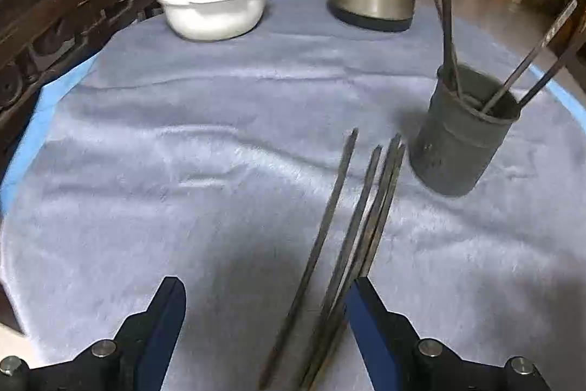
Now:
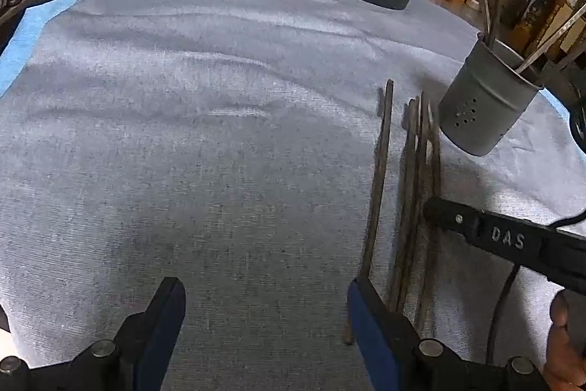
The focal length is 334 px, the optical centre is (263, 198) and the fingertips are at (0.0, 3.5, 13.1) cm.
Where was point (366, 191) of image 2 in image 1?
[307, 252]
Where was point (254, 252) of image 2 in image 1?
[206, 309]
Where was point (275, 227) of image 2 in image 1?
[218, 288]
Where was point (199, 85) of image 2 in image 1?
[173, 157]
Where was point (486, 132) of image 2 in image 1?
[460, 172]
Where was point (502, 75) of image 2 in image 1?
[465, 117]
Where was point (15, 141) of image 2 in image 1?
[36, 214]
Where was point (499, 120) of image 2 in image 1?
[470, 160]
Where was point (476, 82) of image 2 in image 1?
[440, 125]
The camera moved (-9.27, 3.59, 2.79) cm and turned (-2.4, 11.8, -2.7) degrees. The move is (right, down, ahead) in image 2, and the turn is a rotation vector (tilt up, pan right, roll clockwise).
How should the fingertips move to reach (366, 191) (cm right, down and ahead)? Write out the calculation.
Same point in image 1: (307, 252)
Lens distortion: small
Without the rotation = (307, 252) rotated by (2.4, -11.8, 2.7) degrees = (236, 238)
Parallax in x = 236 - 366 = -130 px
Pixels from centre = 236 - 263 = -27 px
Depth = (focal length * move right - pixels from centre * move ahead) / parallax = (334 * (-9.27) - (-27) * 2.79) / (-130) = (-3096.18 - (-75.33)) / (-130) = -3020.85 / (-130) = 23.2 cm
Right of the camera ≈ 7.4 cm
Down from the camera ≈ -0.5 cm
Offset = (right, down, depth) - fingertips = (7.4, -0.5, 23.2) - (0.0, 3.5, 13.1) = (7.4, -4.0, 10.1) cm
Between the fingers? no
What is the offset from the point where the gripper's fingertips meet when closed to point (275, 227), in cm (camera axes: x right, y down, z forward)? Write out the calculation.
Same point in image 1: (218, 288)
Lens distortion: small
Without the rotation = (218, 288) rotated by (2.4, -11.8, 2.7) degrees = (142, 273)
Parallax in x = 142 - 275 = -133 px
Pixels from centre = 142 - 263 = -121 px
Depth = (focal length * move right - pixels from centre * move ahead) / parallax = (334 * (-9.27) - (-121) * 2.79) / (-133) = (-3096.18 - (-337.59)) / (-133) = -2758.59 / (-133) = 20.7 cm
Right of the camera = (x - centre x) * depth / focal length = (275 - 263) * 20.7 / 334 = 0.7 cm
Down from the camera = (y - centre y) * depth / focal length = (227 - 198) * 20.7 / 334 = 1.8 cm
Offset = (right, down, depth) - fingertips = (0.7, 1.8, 20.7) - (0.0, 3.5, 13.1) = (0.7, -1.7, 7.6) cm
Between the fingers? no
